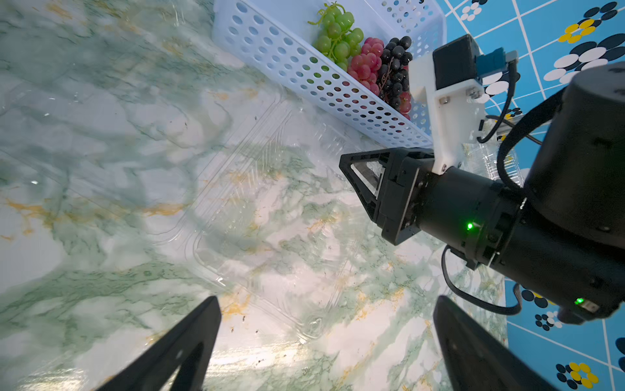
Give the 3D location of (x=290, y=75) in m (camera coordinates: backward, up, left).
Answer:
(-0.259, 0.120, 0.038)

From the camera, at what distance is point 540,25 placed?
47.9cm

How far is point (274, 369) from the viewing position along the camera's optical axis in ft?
0.776

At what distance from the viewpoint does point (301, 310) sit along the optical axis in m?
0.262

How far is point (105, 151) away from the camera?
0.586 feet

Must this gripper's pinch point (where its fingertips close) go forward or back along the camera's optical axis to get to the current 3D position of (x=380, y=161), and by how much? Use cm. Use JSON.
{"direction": "forward", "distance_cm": 9.4}

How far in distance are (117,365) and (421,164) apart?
271mm

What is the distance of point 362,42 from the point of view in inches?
15.03

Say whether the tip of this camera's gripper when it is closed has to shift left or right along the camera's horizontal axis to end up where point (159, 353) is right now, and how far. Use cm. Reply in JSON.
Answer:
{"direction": "left", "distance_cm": 5.0}

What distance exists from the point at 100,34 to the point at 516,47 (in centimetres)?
77.1

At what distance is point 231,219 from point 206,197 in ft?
0.105

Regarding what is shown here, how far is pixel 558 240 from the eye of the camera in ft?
0.392

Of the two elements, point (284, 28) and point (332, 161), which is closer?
point (284, 28)

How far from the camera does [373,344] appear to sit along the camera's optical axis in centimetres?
32.1

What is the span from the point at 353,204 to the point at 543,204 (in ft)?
0.746

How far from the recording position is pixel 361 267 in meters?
0.326

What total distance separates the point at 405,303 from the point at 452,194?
0.287m

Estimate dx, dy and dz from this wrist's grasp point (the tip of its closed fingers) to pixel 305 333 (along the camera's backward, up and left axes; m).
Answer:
(-0.167, -0.118, 0.020)

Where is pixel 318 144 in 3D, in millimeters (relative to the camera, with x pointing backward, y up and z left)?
(-306, 51, 5)

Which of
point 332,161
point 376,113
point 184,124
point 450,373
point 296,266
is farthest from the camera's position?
point 332,161

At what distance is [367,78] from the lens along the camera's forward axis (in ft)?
1.052

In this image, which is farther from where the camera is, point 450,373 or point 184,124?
point 184,124

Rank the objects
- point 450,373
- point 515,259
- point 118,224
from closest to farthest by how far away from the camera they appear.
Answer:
point 450,373
point 515,259
point 118,224

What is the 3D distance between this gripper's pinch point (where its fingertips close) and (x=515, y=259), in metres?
0.120

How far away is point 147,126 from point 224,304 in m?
0.172

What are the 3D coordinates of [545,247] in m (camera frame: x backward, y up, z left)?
(-0.122, -0.033, -0.124)

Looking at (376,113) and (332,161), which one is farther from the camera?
(332,161)
